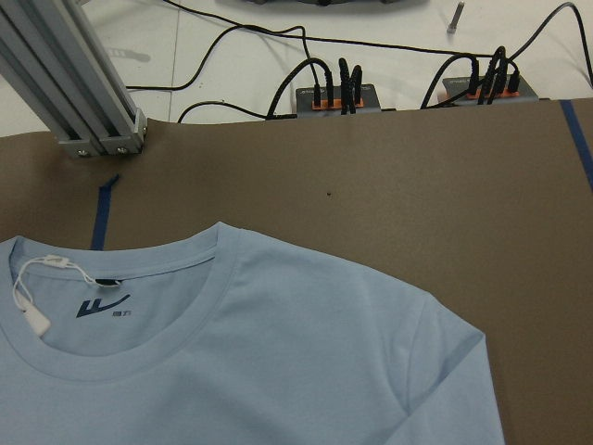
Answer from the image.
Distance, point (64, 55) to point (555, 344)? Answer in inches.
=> 15.2
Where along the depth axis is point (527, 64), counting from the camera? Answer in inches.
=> 21.1
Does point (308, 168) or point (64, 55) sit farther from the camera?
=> point (308, 168)
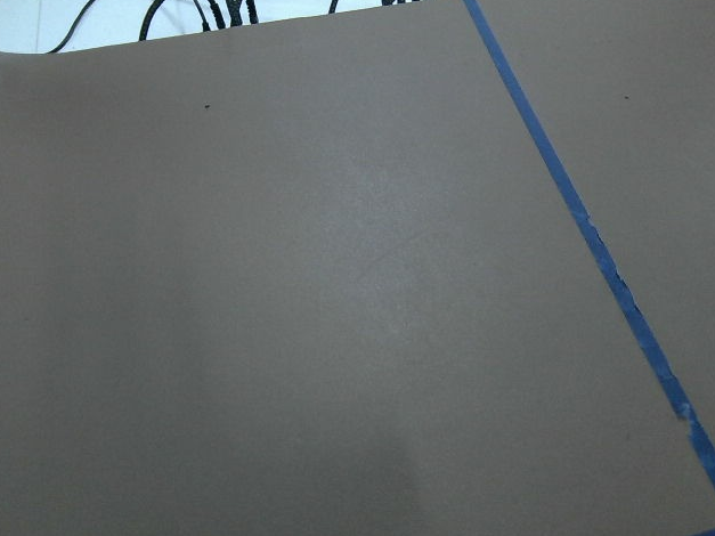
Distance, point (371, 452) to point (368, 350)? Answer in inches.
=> 2.0
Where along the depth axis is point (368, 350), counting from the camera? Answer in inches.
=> 11.1
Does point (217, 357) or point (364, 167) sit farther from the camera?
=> point (364, 167)
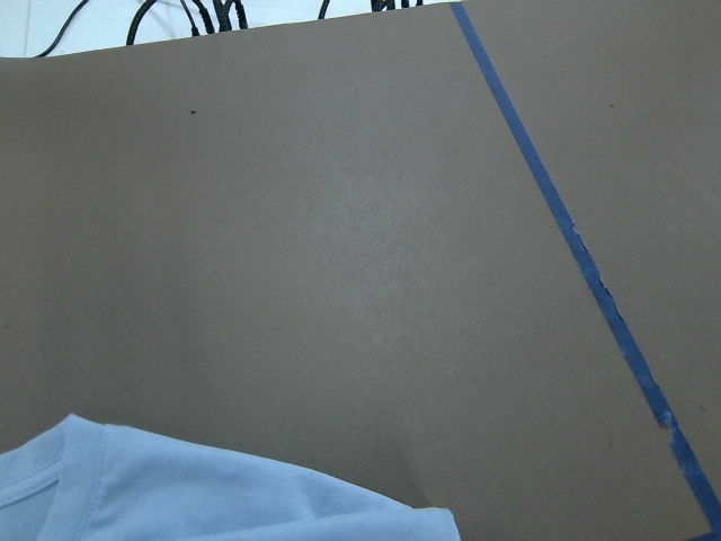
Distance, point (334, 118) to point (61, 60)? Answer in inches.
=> 8.2
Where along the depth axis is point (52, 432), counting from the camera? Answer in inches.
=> 10.0
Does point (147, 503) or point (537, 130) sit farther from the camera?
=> point (537, 130)
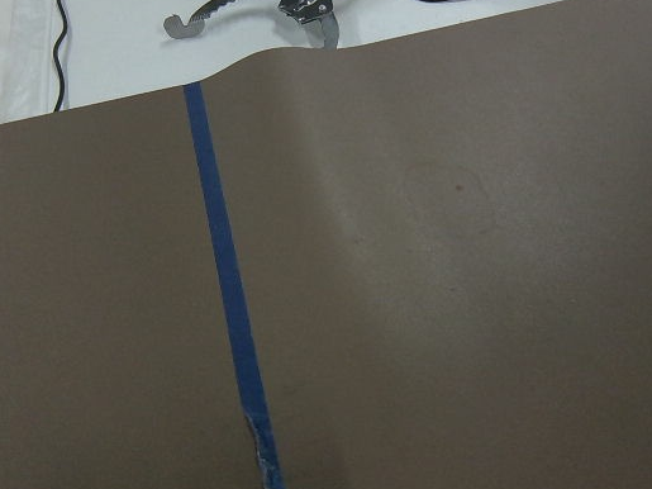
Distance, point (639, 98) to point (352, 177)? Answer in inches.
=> 6.6
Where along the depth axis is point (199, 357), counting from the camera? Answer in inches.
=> 10.2
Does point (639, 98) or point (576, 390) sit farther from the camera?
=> point (639, 98)
